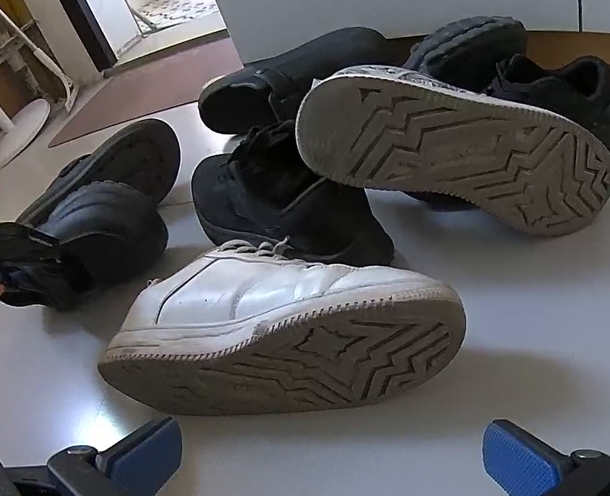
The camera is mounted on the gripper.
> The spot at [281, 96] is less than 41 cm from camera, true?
No.
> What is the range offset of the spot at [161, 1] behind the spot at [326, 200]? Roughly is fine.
Close to 195 cm.
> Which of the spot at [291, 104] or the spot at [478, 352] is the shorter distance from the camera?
Should be the spot at [478, 352].
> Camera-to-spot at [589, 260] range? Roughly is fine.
Approximately 37 cm.
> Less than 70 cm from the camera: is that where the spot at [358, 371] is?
Yes.
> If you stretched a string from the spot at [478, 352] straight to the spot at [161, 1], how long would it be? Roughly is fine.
I'd say 266 cm.
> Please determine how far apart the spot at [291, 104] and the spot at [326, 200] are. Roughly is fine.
The distance is about 26 cm.
